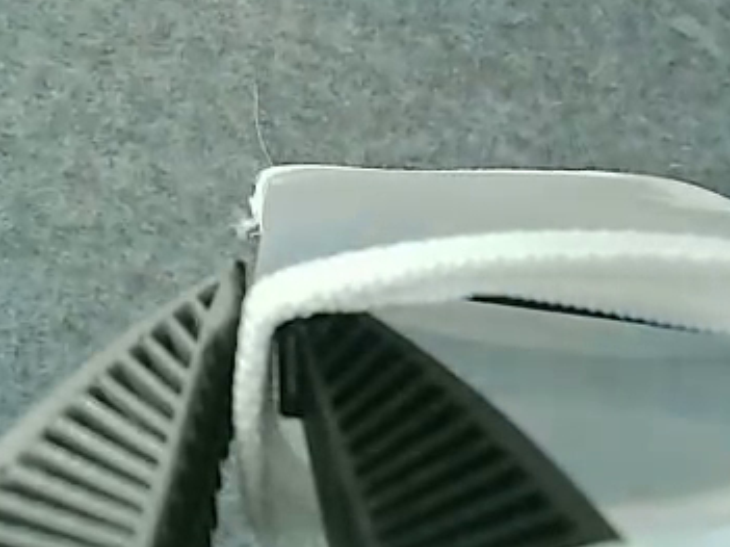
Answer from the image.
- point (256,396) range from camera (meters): 0.129
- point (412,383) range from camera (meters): 0.116
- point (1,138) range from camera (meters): 0.291
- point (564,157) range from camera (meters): 0.312
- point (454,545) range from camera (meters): 0.093
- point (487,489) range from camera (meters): 0.099
